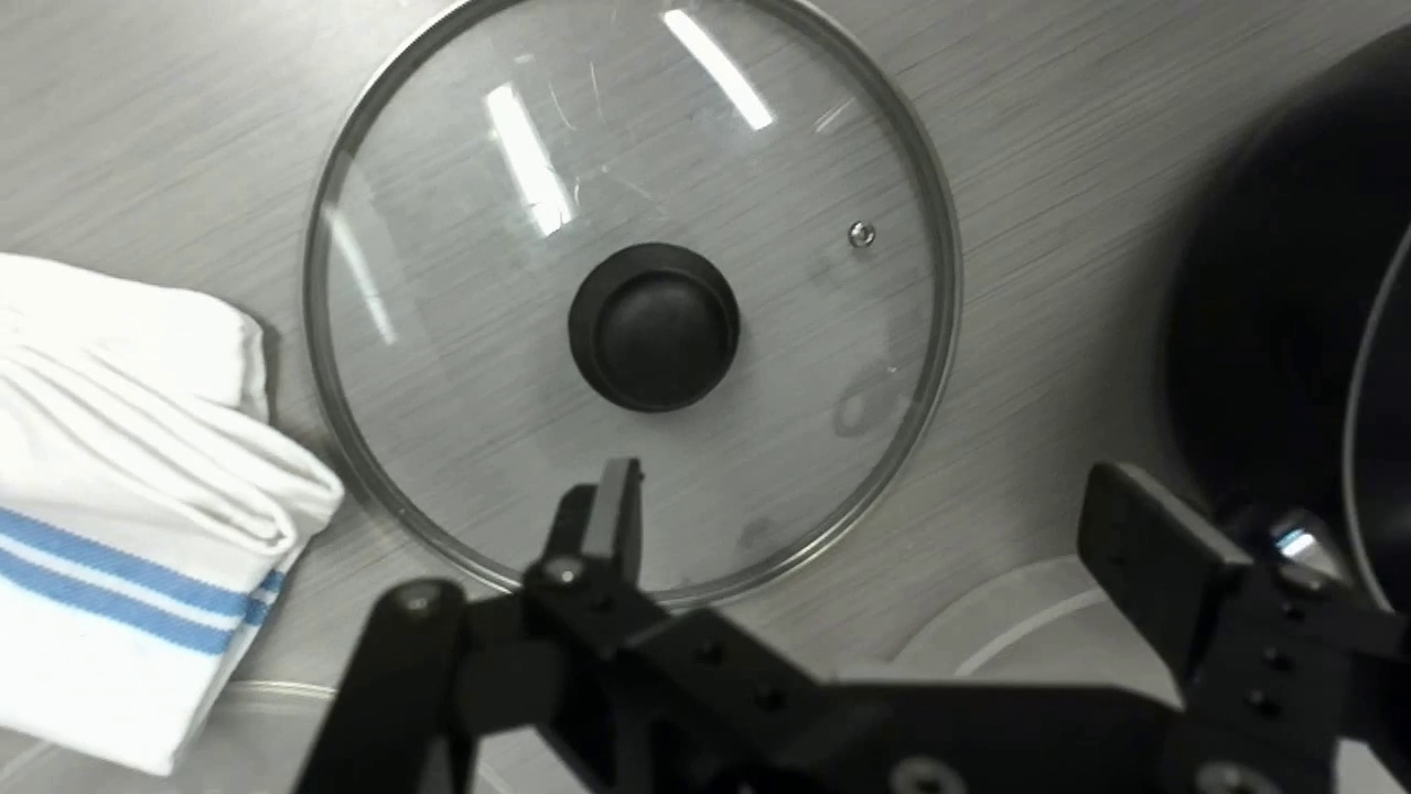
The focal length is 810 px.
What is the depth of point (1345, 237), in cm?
25.1
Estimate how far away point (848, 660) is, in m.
0.37
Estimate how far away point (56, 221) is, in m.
0.28
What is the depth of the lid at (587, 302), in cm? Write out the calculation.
Actual span ≈ 25.3 cm
Opposite edges: (305, 302), (957, 302)
Apparent span = 957 - 305 = 652 px
Distance from the camera = focal length × actual span / apparent span = 810 × 25.3 / 652 = 31.4 cm
